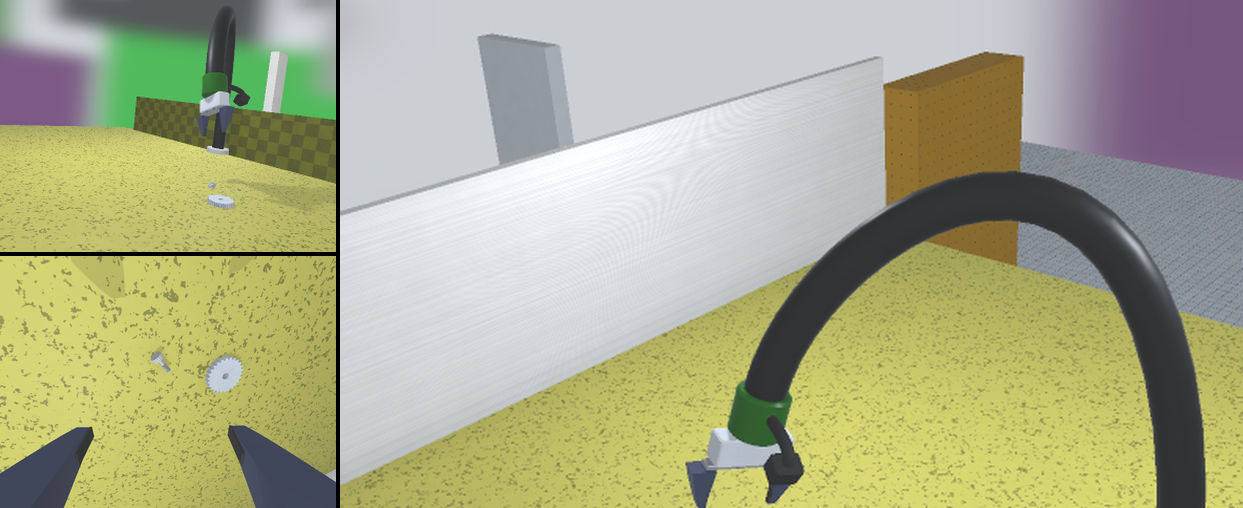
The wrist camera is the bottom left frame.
Input: quick q: the gear located at column 221, row 368 farther from cam than the point at column 14, row 394?
(1) No
(2) Yes
Output: 2
Input: How far is the bolt located at column 158, row 359 from where the picture was taken?
(1) 210 mm
(2) 105 mm
Output: 1
Input: Straight-line distance, the point at column 130, row 290 to the point at column 169, row 276?
(1) 20 mm
(2) 28 mm
(3) 14 mm
(4) 41 mm
Output: 4
